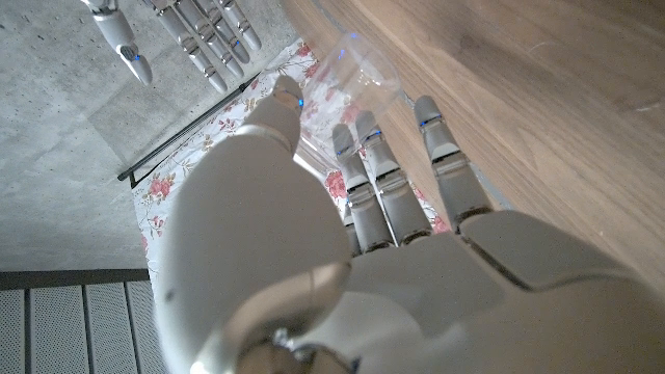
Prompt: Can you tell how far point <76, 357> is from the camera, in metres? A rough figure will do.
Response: 1.03 metres.

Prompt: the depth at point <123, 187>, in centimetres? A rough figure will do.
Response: 97 centimetres.

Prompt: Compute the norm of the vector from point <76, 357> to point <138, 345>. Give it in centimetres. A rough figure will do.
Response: 24 centimetres.

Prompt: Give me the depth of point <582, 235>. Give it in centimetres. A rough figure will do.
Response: 19 centimetres.

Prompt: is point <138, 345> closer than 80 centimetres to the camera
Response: No.

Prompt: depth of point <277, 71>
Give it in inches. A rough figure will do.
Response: 30 inches.

